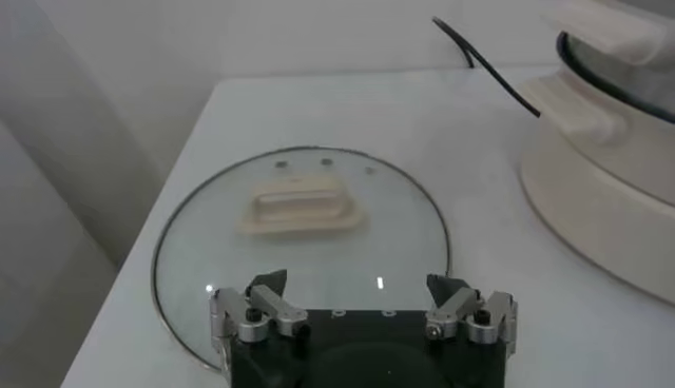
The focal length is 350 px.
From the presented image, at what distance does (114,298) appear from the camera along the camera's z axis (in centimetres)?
30.4

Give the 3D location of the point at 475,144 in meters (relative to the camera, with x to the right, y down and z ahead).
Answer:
(0.179, -0.067, 0.456)

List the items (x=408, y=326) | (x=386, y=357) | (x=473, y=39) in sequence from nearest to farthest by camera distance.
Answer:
(x=386, y=357) → (x=408, y=326) → (x=473, y=39)

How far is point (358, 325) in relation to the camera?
14.9 cm

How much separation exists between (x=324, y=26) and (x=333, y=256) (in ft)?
1.354

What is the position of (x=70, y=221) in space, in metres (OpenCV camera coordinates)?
(-0.487, 0.048, 0.621)

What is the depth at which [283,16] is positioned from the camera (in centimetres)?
55.2

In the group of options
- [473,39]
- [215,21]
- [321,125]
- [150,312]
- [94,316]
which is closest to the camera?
[150,312]

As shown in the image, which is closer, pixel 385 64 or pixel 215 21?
pixel 215 21

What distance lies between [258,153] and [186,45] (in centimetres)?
27.1

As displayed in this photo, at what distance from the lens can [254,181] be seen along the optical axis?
0.400 metres

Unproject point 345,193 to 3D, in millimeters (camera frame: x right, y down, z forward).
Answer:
(5, -2, 313)

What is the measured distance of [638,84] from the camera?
237mm

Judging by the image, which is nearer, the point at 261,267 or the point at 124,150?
the point at 261,267

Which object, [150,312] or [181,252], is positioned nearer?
[150,312]

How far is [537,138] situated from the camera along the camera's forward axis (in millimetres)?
367

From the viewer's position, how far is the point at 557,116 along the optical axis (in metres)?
0.266

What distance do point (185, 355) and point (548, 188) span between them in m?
0.359

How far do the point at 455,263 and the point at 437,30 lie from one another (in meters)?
0.432

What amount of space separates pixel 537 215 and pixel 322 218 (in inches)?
9.02

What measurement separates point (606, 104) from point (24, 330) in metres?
0.766

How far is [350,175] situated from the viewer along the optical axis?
40.6cm

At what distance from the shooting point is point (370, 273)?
1.019 feet
